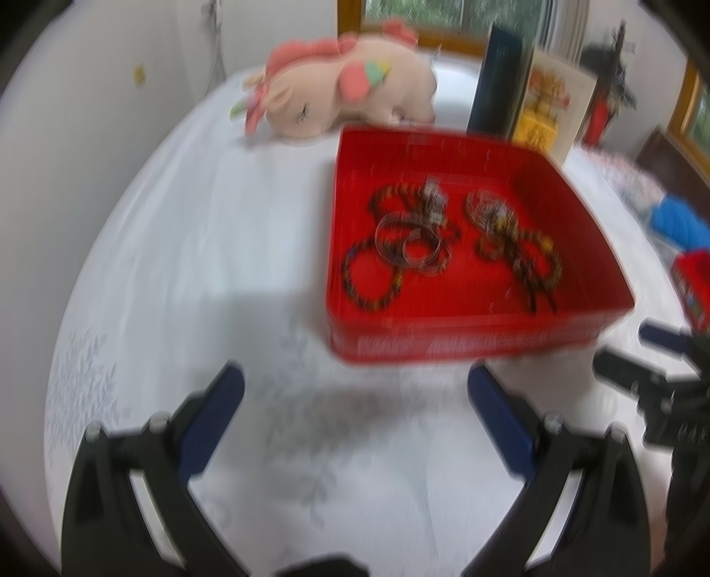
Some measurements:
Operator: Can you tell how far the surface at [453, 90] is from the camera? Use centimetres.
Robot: 55.3cm.
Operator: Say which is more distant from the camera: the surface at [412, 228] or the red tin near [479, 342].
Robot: The surface at [412, 228].
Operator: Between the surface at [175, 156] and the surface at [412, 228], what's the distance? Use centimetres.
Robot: 45.1cm.
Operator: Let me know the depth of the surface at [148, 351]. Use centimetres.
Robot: 19.3cm.
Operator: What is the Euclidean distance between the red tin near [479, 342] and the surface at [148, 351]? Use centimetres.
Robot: 27.0cm.
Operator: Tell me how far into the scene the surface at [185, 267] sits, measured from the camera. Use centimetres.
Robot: 24.0cm.
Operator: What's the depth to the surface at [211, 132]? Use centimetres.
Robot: 41.6cm.
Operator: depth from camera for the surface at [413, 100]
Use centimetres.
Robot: 33.9cm.
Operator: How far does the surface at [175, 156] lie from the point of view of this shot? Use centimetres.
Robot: 37.8cm.
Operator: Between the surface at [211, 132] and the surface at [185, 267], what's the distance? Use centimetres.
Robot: 35.8cm.
